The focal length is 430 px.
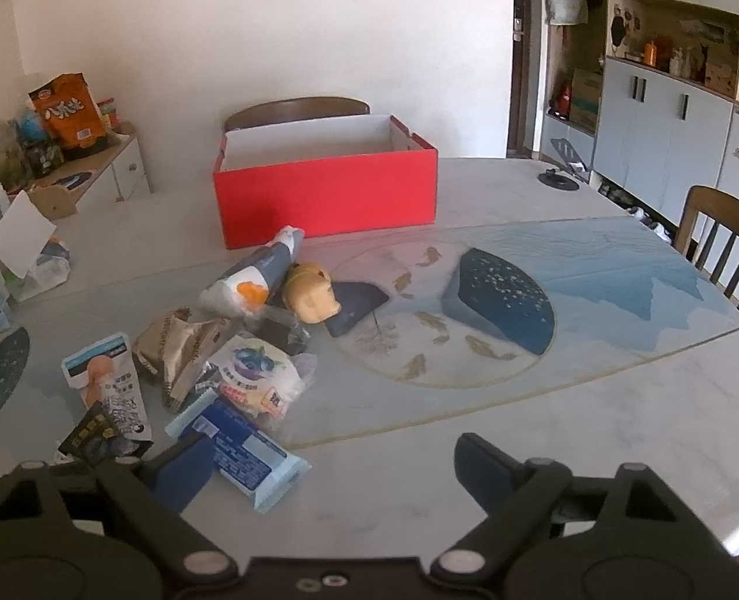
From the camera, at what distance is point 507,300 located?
41.7 cm

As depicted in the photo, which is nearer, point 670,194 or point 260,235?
point 260,235

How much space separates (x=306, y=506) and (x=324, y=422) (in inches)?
2.69

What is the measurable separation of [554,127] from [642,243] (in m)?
2.56

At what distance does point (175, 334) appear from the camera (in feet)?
1.06

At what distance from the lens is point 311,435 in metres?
0.29

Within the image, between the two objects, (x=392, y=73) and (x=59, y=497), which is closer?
(x=59, y=497)

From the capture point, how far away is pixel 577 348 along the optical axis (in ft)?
1.18

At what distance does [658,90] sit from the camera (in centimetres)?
170.0

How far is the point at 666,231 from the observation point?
76.37 inches

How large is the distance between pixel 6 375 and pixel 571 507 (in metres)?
0.49

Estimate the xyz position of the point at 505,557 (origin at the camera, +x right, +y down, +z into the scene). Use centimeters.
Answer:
(2.2, 3.8, 5.5)

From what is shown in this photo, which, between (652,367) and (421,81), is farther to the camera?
(421,81)

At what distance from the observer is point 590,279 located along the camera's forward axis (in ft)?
1.48

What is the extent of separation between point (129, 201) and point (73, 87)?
19.09 inches

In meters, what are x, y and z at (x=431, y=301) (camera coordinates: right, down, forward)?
(0.060, 0.001, 0.416)

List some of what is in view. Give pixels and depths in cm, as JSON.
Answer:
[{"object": "blue wrapper", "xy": [241, 452], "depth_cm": 25.7}]

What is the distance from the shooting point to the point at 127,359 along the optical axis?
323mm
